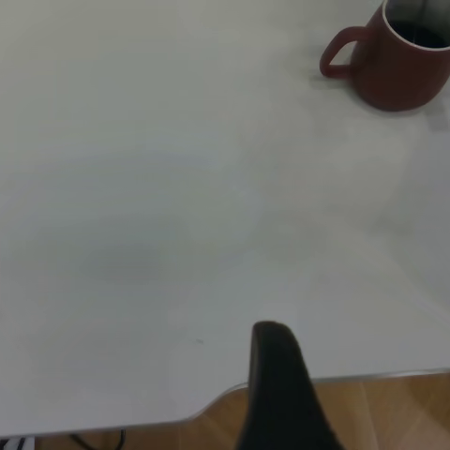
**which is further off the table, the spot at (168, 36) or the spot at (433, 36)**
The spot at (433, 36) is higher.

